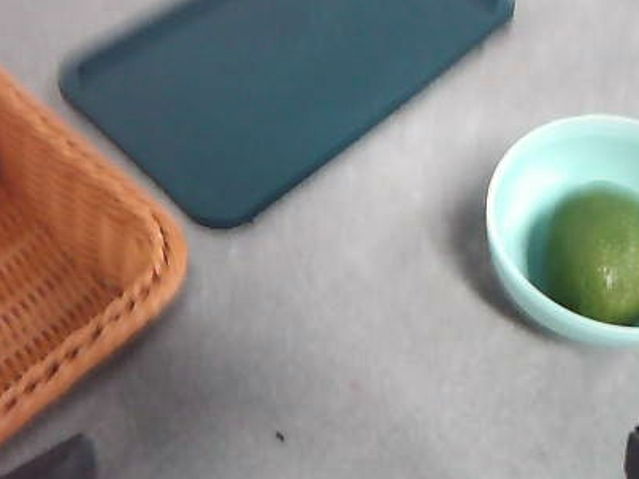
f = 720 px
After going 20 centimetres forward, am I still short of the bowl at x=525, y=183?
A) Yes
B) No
A)
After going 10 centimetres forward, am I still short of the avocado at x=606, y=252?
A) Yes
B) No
A)
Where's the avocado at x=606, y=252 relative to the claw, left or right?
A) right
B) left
A)
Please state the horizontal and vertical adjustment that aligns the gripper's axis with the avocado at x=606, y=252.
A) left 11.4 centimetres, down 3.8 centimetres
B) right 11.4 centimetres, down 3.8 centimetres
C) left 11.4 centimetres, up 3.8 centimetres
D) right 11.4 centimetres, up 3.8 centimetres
B)
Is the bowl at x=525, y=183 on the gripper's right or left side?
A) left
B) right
B)
